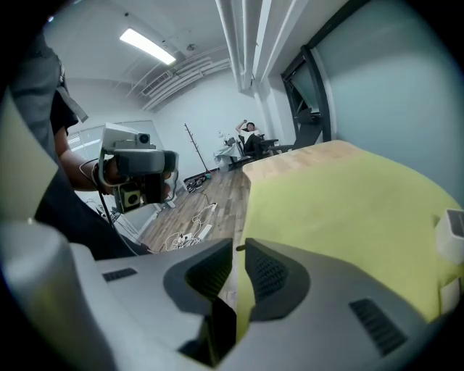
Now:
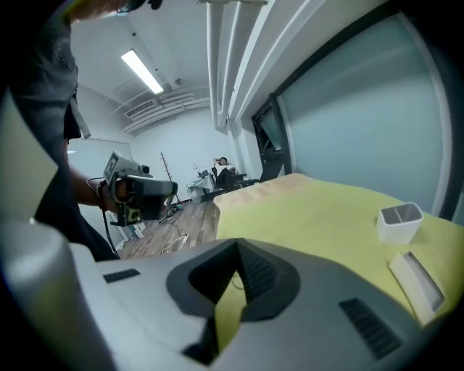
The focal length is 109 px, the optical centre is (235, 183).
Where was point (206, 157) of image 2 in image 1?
[232, 123]
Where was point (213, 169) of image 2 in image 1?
[240, 136]
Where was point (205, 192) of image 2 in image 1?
[233, 160]
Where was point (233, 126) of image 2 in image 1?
[259, 87]
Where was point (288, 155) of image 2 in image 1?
[327, 118]
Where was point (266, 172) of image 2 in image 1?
[301, 138]
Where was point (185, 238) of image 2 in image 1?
[213, 206]
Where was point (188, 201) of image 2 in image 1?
[216, 170]
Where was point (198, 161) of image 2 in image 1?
[223, 128]
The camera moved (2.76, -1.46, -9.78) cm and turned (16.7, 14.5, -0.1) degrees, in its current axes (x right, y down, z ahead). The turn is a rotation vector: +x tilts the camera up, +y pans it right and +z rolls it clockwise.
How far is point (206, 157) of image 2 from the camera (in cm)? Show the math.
Same point in image 1: (232, 123)
Lens distortion: small
Corrected for the turn = (232, 123) rotated by (-16.7, -14.5, 0.1) degrees = (205, 158)
Disparity in x = 205 - 206 = -1 px, too small to triangulate
Depth ~ 295.1 cm
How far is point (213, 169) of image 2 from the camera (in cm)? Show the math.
Same point in image 1: (240, 136)
Lens distortion: small
Corrected for the turn = (240, 136) rotated by (-16.7, -14.5, 0.1) degrees = (213, 170)
Disparity in y = 170 - 169 = 1 px, too small to triangulate
Depth ~ 286.4 cm
